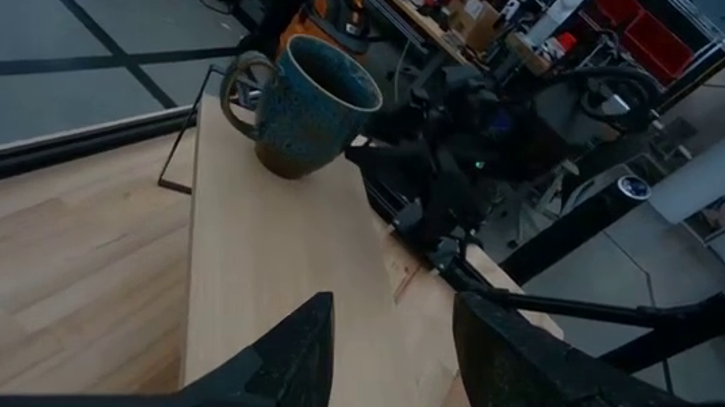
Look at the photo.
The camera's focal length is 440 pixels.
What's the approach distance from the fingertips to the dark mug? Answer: 0.28 m.
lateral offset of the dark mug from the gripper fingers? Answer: 0.04 m to the left.
